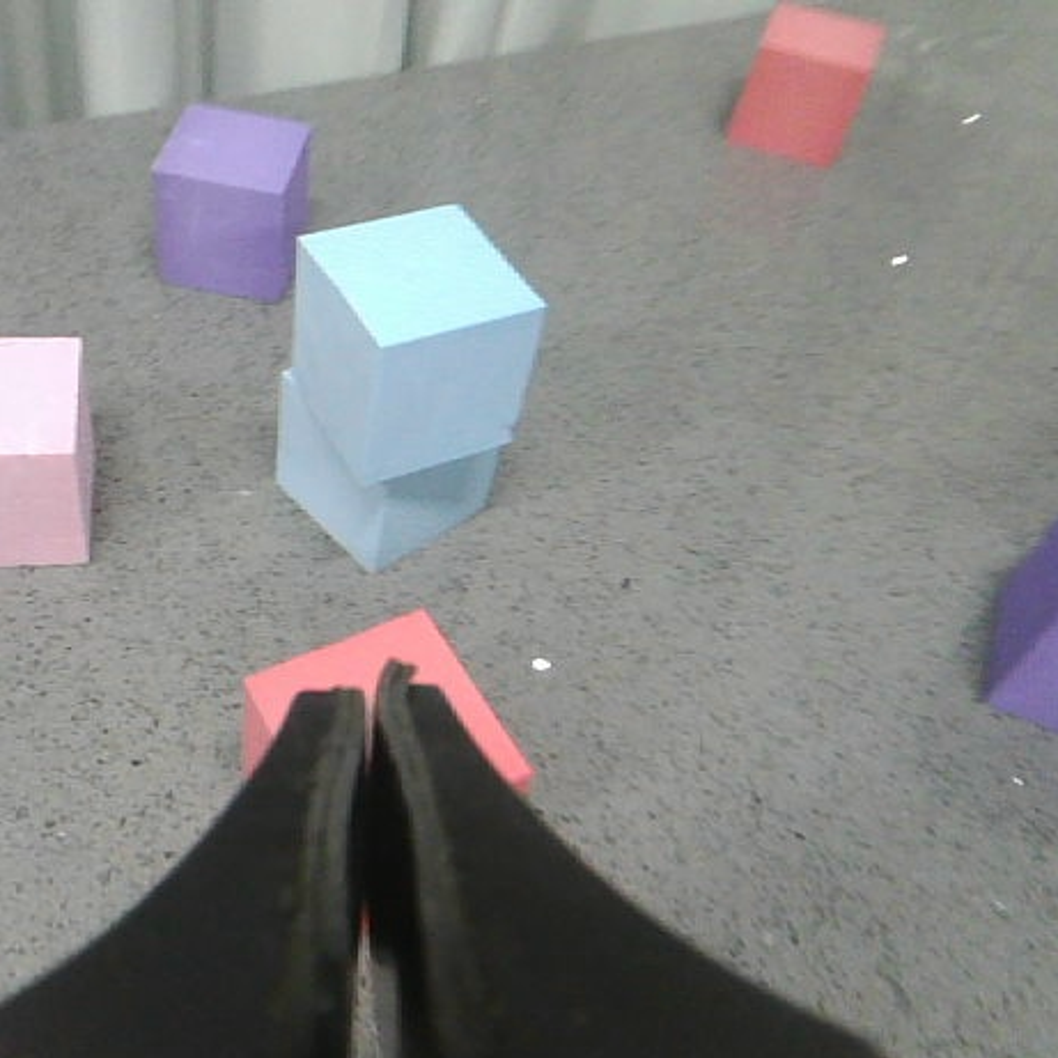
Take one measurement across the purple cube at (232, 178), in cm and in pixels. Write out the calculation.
True span ≈ 8.2 cm
Edges: (212, 289), (244, 113)
Span in the image = √((244 − 212)² + (289 − 113)²) = 179 px
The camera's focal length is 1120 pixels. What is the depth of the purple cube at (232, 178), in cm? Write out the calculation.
Distance from the camera = focal length × true span ÷ span in the image = 1120 × 8.2 ÷ 179 = 51.3 cm
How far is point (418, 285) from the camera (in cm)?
34.8
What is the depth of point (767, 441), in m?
0.495
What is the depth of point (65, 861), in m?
0.341
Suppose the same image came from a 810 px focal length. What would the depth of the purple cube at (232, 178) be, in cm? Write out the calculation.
Distance from the camera = focal length × true span ÷ span in the image = 810 × 8.2 ÷ 179 = 37.1 cm
